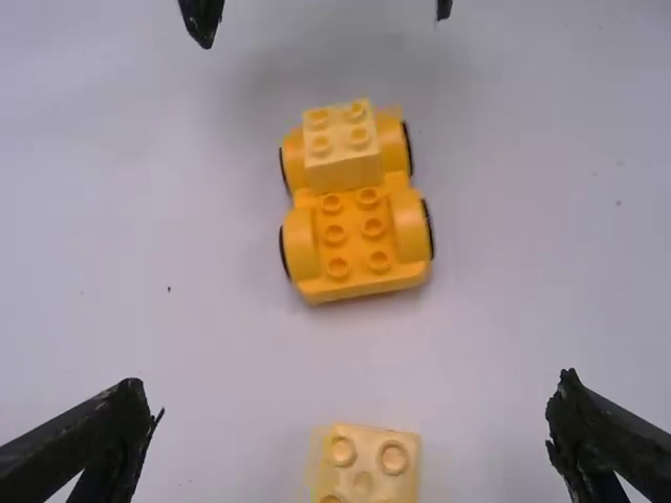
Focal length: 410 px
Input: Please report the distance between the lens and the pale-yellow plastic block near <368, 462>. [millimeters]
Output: Maybe 121 millimeters.
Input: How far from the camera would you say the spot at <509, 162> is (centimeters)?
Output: The spot at <509, 162> sits about 19.9 centimeters away.
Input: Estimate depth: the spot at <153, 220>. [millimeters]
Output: Looks like 217 millimeters.
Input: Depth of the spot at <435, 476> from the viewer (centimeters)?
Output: Approximately 13.7 centimeters.
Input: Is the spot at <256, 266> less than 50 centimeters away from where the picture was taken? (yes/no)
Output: Yes
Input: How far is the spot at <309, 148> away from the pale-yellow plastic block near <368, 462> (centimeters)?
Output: 12.0 centimeters
